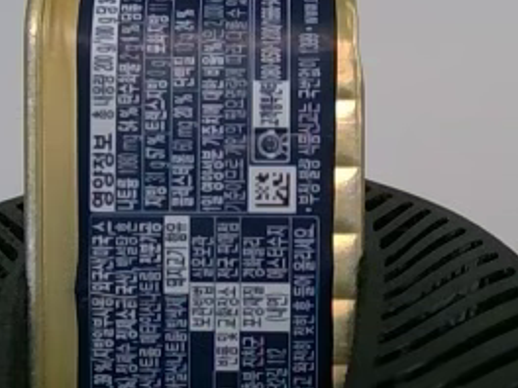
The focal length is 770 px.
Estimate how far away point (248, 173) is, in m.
0.103
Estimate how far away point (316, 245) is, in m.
0.103
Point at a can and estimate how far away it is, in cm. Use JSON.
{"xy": [197, 97], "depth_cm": 10.3}
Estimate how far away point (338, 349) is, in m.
0.104
